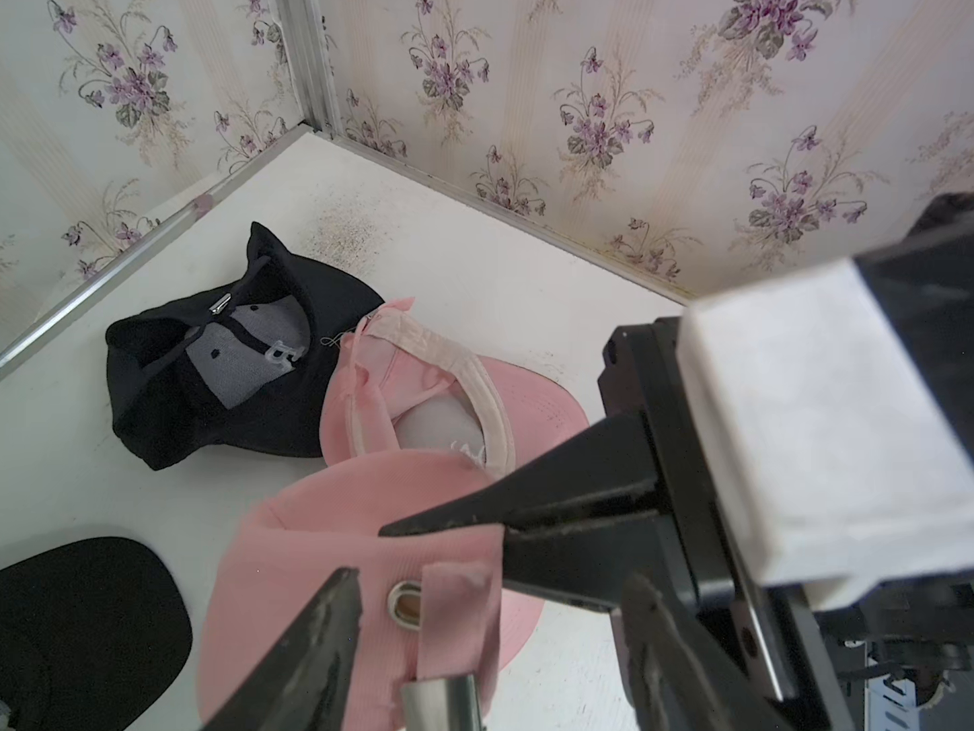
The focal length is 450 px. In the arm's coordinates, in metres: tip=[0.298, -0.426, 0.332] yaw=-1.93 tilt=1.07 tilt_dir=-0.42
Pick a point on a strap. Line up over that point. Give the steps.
Strap: at (462, 617)
Going straight down, the gripper lands at: (488, 597)
Error right in the picture ≈ -0.006 m
Error up in the picture ≈ -0.003 m
Picture right, in the arm's axes = (cos(yaw), sin(yaw)) = (cos(-1.93), sin(-1.93)) = (-0.352, -0.936)
Picture up, in the arm's axes = (-sin(yaw), cos(yaw)) = (0.936, -0.352)
Move = error right × picture right + error up × picture up = -0.006 × (-0.352, -0.936) + (-0.003) × (0.936, -0.352) = (-0.001, 0.007) m
Target = tip + move = (0.298, -0.426) + (-0.001, 0.007) = (0.297, -0.419) m
Length of the move = √((-0.001)² + 0.007²) = 0.007 m
Lined up to begin with (within 0.02 m)? 0.007 < 0.02, so yes
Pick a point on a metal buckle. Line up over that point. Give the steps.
Metal buckle: at (442, 705)
Going straight down, the gripper lands at: (488, 597)
Error right in the picture ≈ -0.011 m
Error up in the picture ≈ -0.020 m
Picture right, in the arm's axes = (cos(yaw), sin(yaw)) = (cos(-1.93), sin(-1.93)) = (-0.352, -0.936)
Picture up, in the arm's axes = (-sin(yaw), cos(yaw)) = (0.936, -0.352)
Move = error right × picture right + error up × picture up = -0.011 × (-0.352, -0.936) + (-0.020) × (0.936, -0.352) = (-0.015, 0.017) m
Target = tip + move = (0.298, -0.426) + (-0.015, 0.017) = (0.283, -0.409) m
Length of the move = √((-0.015)² + 0.017²) = 0.023 m
Lined up to begin with (within 0.02 m)? 0.023 ≥ 0.02, so no
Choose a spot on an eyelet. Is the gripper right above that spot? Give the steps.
Eyelet: at (407, 600)
Going straight down, the gripper lands at: (488, 597)
Error right in the picture ≈ -0.020 m
Error up in the picture ≈ 0.000 m
Picture right, in the arm's axes = (cos(yaw), sin(yaw)) = (cos(-1.93), sin(-1.93)) = (-0.352, -0.936)
Picture up, in the arm's axes = (-sin(yaw), cos(yaw)) = (0.936, -0.352)
Move = error right × picture right + error up × picture up = -0.020 × (-0.352, -0.936) + 0.000 × (0.936, -0.352) = (0.007, 0.019) m
Target = tip + move = (0.298, -0.426) + (0.007, 0.019) = (0.305, -0.407) m
Length of the move = √(0.007² + 0.019²) = 0.02025 m
Lined up (within 0.02 m)? 0.02025 ≥ 0.02, so no
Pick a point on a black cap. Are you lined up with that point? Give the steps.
Black cap: at (173, 387)
Going straight down, the gripper lands at: (488, 597)
Error right in the picture ≈ -0.270 m
Error up in the picture ≈ 0.185 m
Picture right, in the arm's axes = (cos(yaw), sin(yaw)) = (cos(-1.93), sin(-1.93)) = (-0.352, -0.936)
Picture up, in the arm's axes = (-sin(yaw), cos(yaw)) = (0.936, -0.352)
Move = error right × picture right + error up × picture up = -0.270 × (-0.352, -0.936) + 0.185 × (0.936, -0.352) = (0.268, 0.188) m
Target = tip + move = (0.298, -0.426) + (0.268, 0.188) = (0.566, -0.238) m
Length of the move = √(0.268² + 0.188²) = 0.327 m
Lined up (within 0.02 m)? 0.327 ≥ 0.02, so no
